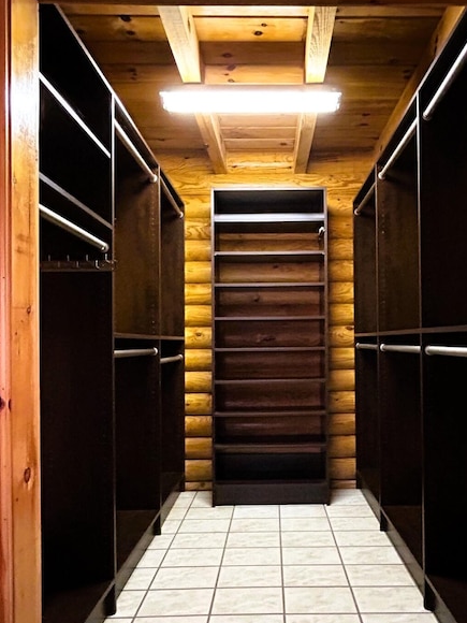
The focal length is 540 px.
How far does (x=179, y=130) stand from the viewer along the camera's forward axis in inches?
148

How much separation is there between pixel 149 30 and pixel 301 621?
266 cm

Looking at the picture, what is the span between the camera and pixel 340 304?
4020mm

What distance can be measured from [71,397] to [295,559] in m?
1.34

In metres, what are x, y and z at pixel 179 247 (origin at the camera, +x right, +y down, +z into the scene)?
(-0.38, -0.45, 3.93)

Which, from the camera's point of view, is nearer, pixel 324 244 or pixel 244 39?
pixel 244 39

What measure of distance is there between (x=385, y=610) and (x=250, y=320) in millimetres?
2082

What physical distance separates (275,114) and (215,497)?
250cm

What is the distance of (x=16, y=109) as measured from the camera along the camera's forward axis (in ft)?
4.40

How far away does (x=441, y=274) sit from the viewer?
7.12 ft

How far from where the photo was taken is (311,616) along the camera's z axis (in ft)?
6.56

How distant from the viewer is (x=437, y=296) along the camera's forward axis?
2.16 m

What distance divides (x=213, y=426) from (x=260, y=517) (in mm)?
661

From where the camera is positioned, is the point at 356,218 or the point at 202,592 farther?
the point at 356,218

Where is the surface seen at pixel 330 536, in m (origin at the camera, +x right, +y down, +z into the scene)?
(0.53, 1.24, 2.86)

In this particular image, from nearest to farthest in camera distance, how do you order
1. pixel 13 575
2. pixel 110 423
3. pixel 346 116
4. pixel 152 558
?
pixel 13 575, pixel 110 423, pixel 152 558, pixel 346 116

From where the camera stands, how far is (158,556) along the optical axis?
269cm

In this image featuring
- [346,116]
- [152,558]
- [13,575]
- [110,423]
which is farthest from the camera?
[346,116]

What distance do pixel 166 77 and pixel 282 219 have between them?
1.15 m

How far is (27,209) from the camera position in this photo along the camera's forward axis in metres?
1.39

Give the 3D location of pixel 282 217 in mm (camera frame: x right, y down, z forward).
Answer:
(344, -639, 3713)

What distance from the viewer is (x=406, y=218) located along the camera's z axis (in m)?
2.95

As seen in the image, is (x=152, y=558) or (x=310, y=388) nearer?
(x=152, y=558)
